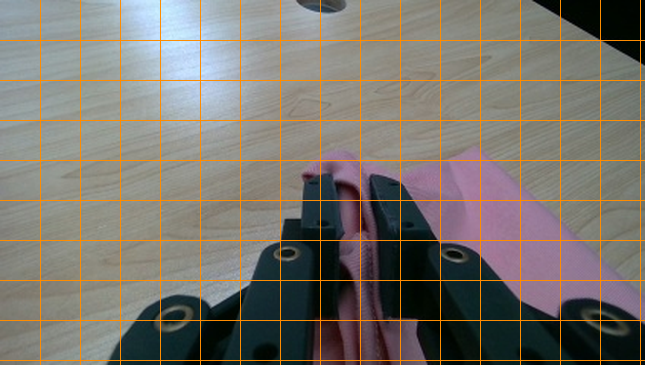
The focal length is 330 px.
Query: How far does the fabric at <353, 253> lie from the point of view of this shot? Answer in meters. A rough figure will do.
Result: 0.09
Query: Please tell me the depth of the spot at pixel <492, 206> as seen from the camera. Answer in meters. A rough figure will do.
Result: 0.17
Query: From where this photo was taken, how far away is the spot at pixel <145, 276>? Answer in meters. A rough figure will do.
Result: 0.14
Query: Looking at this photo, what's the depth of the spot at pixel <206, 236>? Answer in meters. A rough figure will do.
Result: 0.16
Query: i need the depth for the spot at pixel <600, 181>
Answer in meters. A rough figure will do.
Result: 0.21
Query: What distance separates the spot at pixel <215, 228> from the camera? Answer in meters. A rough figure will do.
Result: 0.16
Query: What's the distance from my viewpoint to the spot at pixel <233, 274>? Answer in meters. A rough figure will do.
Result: 0.15
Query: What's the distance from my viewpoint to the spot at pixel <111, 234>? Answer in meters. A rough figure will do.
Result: 0.15
